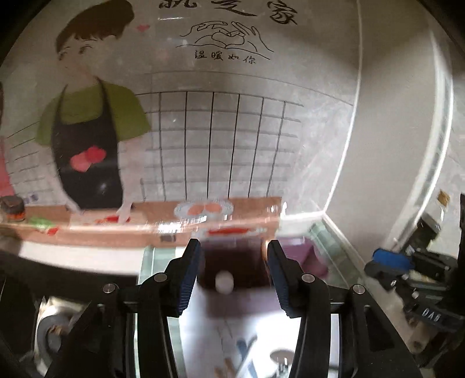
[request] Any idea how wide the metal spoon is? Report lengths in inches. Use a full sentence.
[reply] The metal spoon is approximately 0.9 in in width.
